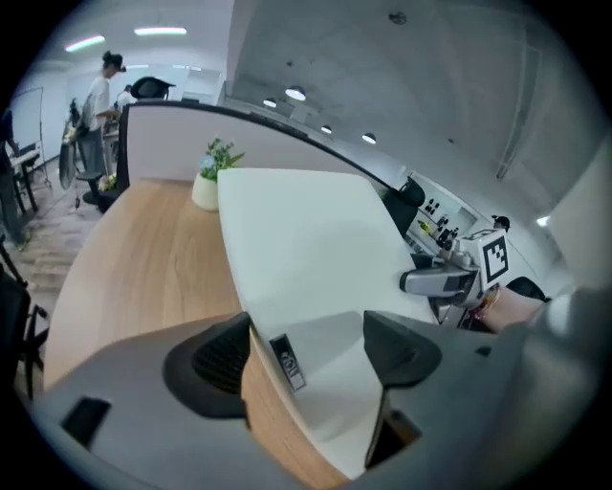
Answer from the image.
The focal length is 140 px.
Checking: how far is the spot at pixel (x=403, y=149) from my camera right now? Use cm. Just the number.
374.3
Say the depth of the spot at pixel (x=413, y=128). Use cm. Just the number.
282.6
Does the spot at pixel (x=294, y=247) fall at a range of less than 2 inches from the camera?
no
